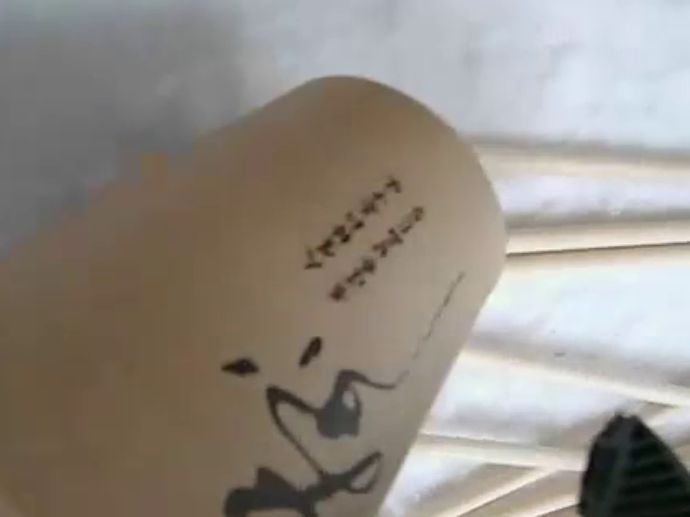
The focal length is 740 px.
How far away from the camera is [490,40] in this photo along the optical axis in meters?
0.18

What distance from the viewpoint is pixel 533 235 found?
0.667 feet

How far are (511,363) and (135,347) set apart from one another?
14.7 cm

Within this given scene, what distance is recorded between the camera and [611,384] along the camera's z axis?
0.758ft

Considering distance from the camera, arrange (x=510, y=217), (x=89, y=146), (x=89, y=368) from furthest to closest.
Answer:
(x=510, y=217), (x=89, y=146), (x=89, y=368)

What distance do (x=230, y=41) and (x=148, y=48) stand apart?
1.7cm

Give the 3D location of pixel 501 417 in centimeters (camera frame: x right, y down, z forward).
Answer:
(4.5, 4.6, 21.6)

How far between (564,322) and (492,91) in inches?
2.83

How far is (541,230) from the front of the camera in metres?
0.20

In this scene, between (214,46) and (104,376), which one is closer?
(104,376)

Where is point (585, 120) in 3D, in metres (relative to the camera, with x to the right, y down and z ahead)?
(0.064, -0.036, 0.207)

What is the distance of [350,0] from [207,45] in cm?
3.4

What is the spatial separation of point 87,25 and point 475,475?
15.6 cm

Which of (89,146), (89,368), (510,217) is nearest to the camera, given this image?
(89,368)

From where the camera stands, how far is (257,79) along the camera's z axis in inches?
6.33

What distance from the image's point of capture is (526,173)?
0.652 feet

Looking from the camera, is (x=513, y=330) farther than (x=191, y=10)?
Yes

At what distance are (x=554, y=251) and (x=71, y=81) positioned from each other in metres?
0.13

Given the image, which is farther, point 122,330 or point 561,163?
point 561,163

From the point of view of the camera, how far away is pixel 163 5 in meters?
0.15

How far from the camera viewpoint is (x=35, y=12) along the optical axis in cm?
13.7

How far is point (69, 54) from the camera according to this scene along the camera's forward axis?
14.2cm

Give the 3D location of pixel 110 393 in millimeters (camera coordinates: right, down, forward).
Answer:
(-26, 15, 82)
